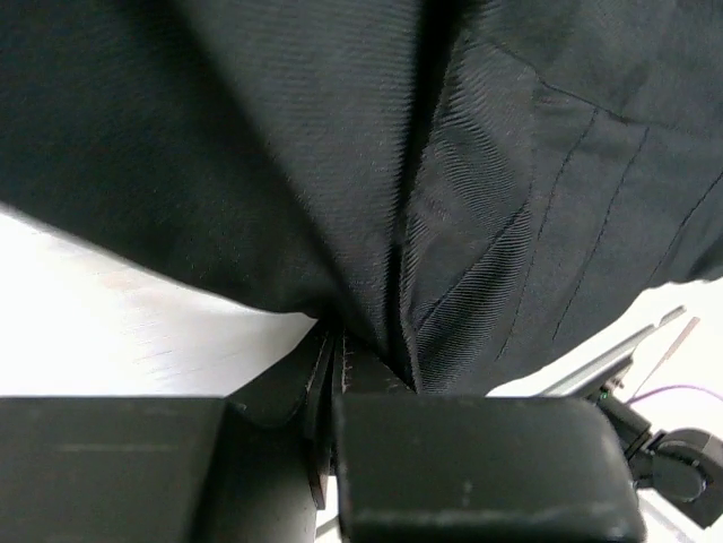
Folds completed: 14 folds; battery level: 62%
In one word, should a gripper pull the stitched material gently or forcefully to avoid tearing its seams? Gently
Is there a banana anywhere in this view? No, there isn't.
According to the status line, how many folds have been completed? 14 folds
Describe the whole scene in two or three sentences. A close-up view shows a dark, nearly black cloth with folds and lines of stitching, next to the dark jaws of a gripper. Behind it is a bright, pale surface. At the lower right, there is some dark mechanical equipment and a thin purple cable.
I'd like the distance from the camera to the fabric at pixel (339, 158). Answer in a sentence. In camera coordinates, the fabric at pixel (339, 158) has a depth of 10.1 cm.
